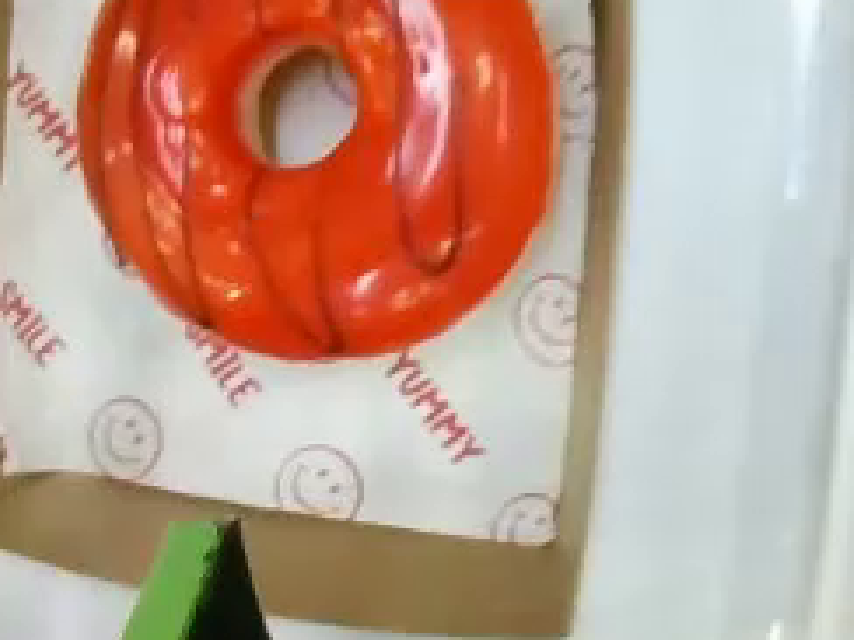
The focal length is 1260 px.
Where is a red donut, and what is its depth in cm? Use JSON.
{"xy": [351, 253], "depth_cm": 21.5}
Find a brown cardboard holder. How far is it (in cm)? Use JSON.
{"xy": [320, 568], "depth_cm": 23.5}
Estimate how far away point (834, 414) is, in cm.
22.5
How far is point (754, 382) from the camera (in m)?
0.242
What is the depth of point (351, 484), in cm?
25.1
